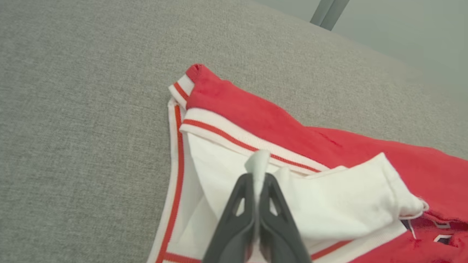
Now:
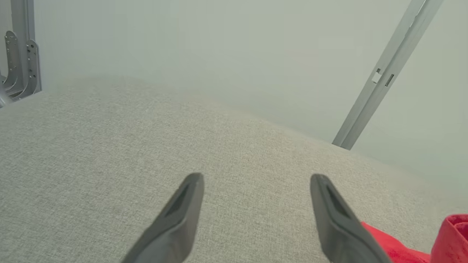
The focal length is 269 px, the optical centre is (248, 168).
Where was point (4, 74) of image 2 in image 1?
out of view
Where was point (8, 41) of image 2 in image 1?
out of view
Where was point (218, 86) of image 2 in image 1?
out of view
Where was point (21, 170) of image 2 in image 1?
out of view
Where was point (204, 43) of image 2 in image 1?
out of view
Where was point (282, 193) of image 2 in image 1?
[242, 85]
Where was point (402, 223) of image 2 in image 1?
[393, 119]
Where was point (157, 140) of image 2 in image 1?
[39, 11]
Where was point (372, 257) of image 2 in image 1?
on the gripper
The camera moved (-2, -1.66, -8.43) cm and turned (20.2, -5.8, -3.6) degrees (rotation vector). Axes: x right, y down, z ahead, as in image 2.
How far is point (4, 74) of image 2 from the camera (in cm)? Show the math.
Same point in image 1: out of view, so can't triangulate
Depth by eye ≈ 77.4 cm
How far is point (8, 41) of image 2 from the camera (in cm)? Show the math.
Same point in image 1: out of view, so can't triangulate
Depth by eye ≈ 72.8 cm
